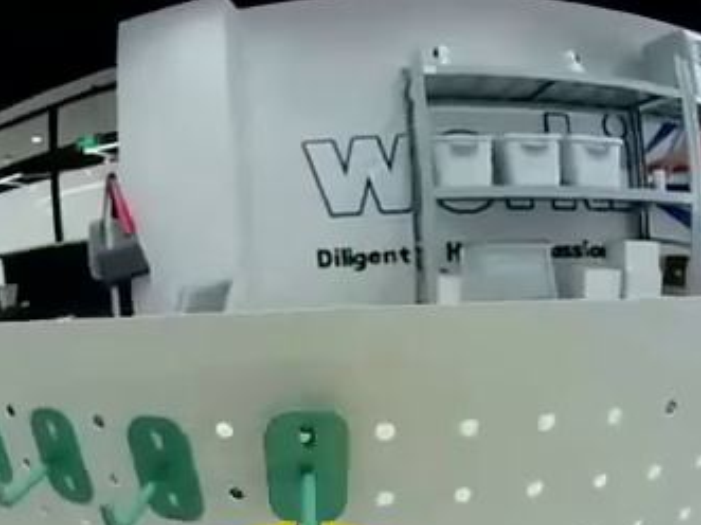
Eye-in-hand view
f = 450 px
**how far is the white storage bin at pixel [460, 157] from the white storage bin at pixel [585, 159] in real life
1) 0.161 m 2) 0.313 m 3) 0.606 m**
3

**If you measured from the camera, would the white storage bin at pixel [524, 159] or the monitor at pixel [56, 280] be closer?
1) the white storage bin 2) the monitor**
1

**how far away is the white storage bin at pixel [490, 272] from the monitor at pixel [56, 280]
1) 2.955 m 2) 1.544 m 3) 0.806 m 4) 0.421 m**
1

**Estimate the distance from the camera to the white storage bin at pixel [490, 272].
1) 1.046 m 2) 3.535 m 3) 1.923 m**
3

